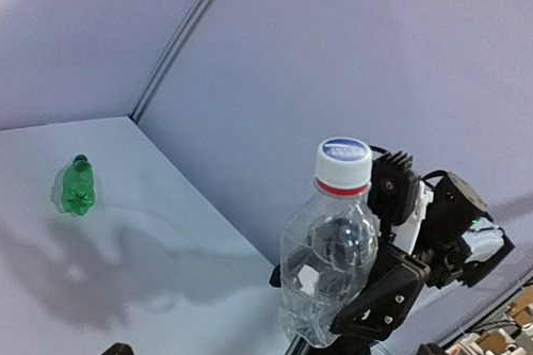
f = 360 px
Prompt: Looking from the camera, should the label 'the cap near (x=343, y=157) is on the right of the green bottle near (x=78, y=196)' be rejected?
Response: No

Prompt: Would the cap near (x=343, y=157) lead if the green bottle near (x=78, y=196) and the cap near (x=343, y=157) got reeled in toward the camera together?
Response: Yes

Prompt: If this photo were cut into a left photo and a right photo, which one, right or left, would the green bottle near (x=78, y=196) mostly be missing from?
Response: Right

